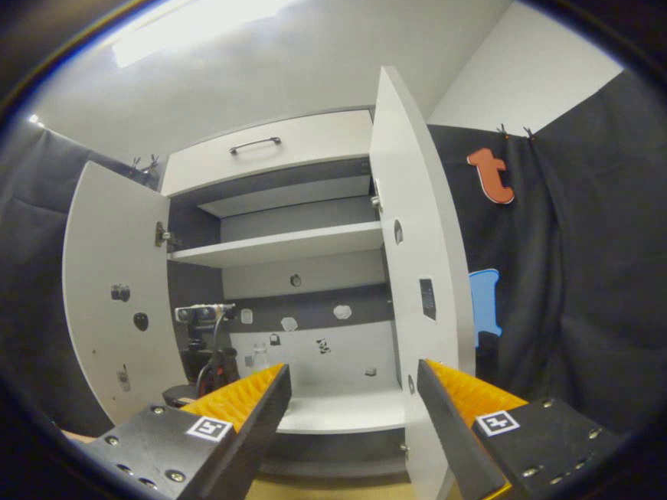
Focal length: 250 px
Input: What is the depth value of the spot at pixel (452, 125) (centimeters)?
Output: around 166.8 cm
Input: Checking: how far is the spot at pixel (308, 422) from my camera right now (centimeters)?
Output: around 42.6 cm
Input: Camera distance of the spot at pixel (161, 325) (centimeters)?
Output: around 37.5 cm
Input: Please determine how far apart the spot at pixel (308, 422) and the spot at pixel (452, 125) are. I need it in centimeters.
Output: around 233.0 cm
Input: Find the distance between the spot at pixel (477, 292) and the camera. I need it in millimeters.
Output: around 721 mm
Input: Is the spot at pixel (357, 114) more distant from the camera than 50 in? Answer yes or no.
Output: no
